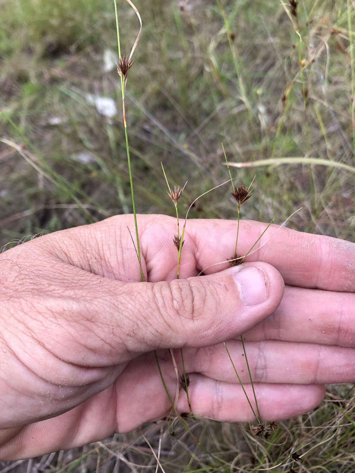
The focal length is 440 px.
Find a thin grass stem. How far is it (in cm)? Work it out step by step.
Location: (177, 277)
Endpoints: (160, 162), (191, 412)
Size in pixels = √((191 - 160)² + (412 - 162)²) = 252 px
Real size ≈ 8.3 cm
Distance from the camera = focal length × real size / size in pixels = 440 × 8.3 / 252 = 14.5 cm
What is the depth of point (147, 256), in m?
0.17
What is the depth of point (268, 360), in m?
0.17
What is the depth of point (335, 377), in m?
0.16
